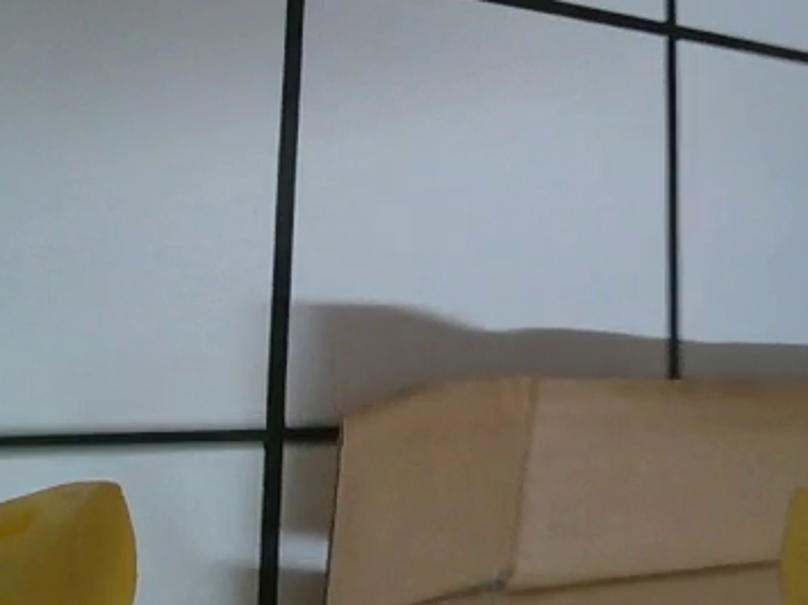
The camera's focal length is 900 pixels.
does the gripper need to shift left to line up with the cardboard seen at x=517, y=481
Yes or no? No
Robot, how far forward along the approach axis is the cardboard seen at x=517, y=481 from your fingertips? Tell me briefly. Looks like 8.3 cm.
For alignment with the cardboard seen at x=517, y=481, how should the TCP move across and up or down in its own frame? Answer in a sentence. Move the gripper 1.5 cm to the right and 7.3 cm down.
